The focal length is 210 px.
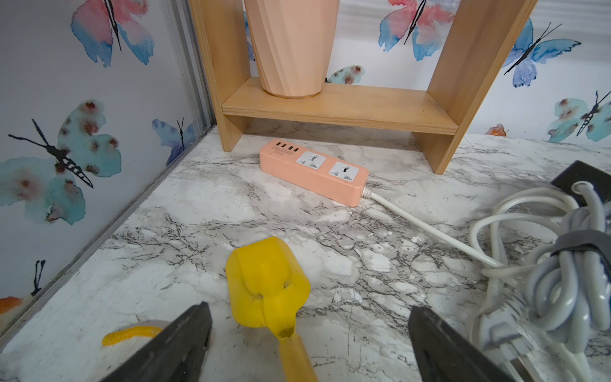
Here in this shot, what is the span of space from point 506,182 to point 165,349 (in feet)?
1.533

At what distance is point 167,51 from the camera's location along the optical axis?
1.221 ft

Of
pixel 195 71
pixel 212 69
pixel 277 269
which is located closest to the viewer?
pixel 277 269

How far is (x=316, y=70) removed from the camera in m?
0.324

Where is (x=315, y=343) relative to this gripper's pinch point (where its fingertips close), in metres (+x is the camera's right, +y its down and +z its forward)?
(0.006, 0.063, 0.079)

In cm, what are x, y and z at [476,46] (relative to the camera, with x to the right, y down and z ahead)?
(22.1, -18.2, 28.1)

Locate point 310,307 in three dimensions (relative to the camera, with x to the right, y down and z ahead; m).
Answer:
(0.002, 0.096, 0.193)

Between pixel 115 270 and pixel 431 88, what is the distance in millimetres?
517

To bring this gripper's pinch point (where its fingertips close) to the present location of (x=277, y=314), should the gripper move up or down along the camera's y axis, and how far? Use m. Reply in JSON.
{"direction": "down", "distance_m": 0.034}

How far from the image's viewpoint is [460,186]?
335 millimetres

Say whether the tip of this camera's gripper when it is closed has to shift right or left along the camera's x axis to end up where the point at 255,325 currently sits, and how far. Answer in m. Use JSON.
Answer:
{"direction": "left", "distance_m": 0.039}

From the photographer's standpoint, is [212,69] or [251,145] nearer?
[212,69]

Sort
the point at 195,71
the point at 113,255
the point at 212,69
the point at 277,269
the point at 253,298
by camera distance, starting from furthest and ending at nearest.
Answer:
1. the point at 195,71
2. the point at 212,69
3. the point at 113,255
4. the point at 277,269
5. the point at 253,298

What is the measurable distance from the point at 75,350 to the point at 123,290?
1.75 inches

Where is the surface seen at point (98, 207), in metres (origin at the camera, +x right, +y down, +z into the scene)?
(-0.287, 0.016, 0.292)

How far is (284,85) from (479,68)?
259 millimetres

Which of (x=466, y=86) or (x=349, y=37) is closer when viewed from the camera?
(x=466, y=86)

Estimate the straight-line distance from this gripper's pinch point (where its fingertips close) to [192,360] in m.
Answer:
0.049

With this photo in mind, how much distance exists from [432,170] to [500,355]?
26.7 cm

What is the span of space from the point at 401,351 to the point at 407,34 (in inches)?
18.15

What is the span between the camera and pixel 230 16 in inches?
12.42

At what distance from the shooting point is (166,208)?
0.265 m

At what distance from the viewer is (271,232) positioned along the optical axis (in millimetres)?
249

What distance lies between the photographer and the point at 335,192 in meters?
0.283

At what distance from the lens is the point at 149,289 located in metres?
0.196

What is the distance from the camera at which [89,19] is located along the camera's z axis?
255 mm

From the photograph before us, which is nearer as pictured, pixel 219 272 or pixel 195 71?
pixel 219 272
